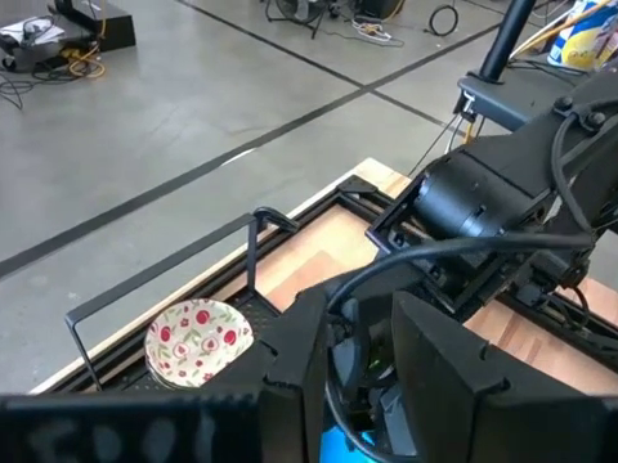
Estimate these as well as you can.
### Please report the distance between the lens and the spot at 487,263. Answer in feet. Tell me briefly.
Roughly 0.8 ft from the viewpoint.

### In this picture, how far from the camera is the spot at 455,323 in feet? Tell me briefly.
Roughly 0.3 ft.

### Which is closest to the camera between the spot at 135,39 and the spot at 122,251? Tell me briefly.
The spot at 122,251 is in front.

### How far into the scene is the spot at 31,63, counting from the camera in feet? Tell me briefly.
Looks like 9.1 ft.

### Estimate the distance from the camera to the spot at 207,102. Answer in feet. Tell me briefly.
I'd estimate 9.1 ft.

